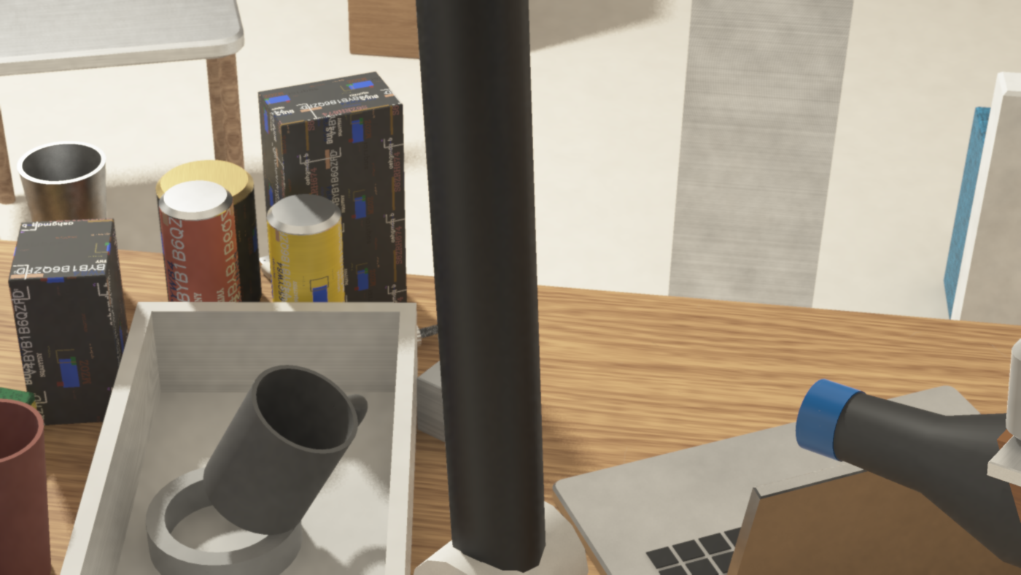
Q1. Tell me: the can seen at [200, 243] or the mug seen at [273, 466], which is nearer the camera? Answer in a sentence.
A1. From the camera's viewpoint, the closer of the can seen at [200, 243] and the mug seen at [273, 466] is the mug.

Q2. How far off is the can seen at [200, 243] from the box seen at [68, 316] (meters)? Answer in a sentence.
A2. The vector from the box seen at [68, 316] to the can seen at [200, 243] has a length of 0.11 m.

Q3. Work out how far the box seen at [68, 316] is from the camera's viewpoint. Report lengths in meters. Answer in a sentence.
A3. The scene depth at the box seen at [68, 316] is 1.19 m.

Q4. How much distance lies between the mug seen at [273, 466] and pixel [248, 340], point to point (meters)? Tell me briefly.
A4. The mug seen at [273, 466] and pixel [248, 340] are 0.21 m apart.

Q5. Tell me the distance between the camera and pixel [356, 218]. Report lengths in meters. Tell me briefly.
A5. Along the camera's viewing axis, pixel [356, 218] is 1.31 m out.

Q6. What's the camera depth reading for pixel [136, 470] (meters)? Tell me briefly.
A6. The range from the camera to pixel [136, 470] is 1.18 m.

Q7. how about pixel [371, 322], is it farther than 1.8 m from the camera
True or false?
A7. False.

